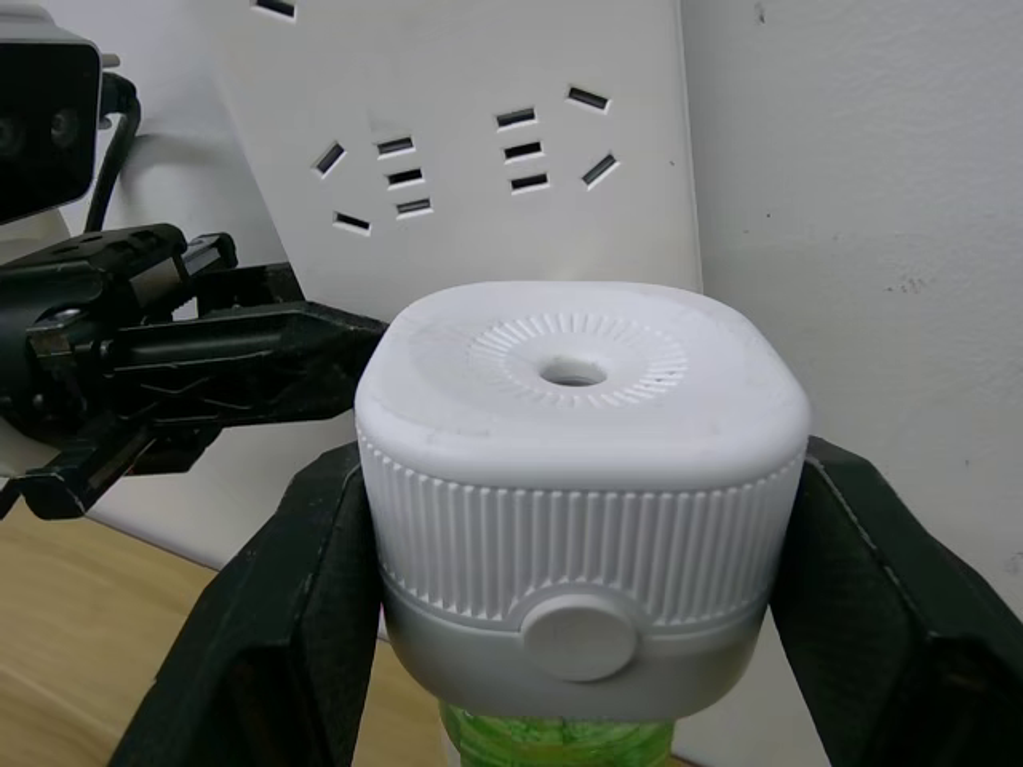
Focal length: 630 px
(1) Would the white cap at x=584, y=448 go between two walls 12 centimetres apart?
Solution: yes
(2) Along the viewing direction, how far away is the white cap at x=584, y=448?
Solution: Looks like 6.5 centimetres.
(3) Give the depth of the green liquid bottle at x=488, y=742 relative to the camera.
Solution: Estimated at 8.8 centimetres.
